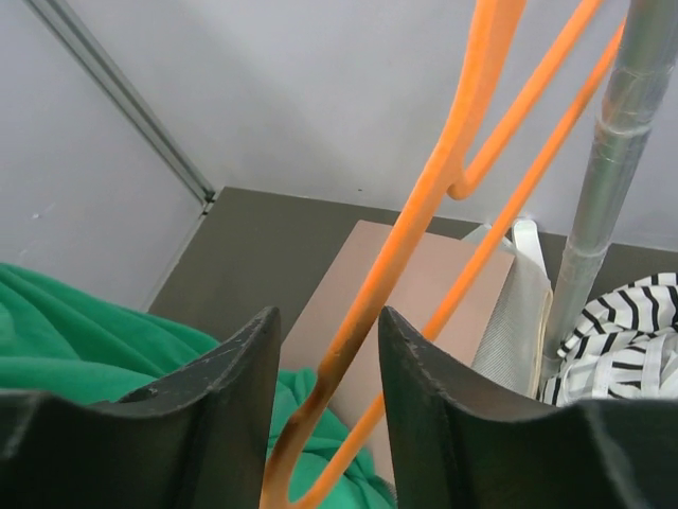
1. From this vantage point, how far off is pixel x=102, y=92? Round it.
0.60m
2. Pixel x=486, y=341 to pixel x=102, y=92, how far? Round it.
0.63m
3. Quick sanity check: pixel x=136, y=407 more than 0.04m out from the camera? Write 1 for yes and 0 for no.
1
4. How far away from the viewer does pixel x=12, y=134 sit? Round it.
0.52m
5. pixel x=111, y=347 or pixel x=486, y=341 nearer to camera
Pixel x=111, y=347
6. what depth is pixel x=242, y=370 at
Round it.
0.09m
7. Taking 0.2m as the threshold, is pixel x=206, y=383 beyond it from the camera? Write 1 for yes and 0 for no.
0
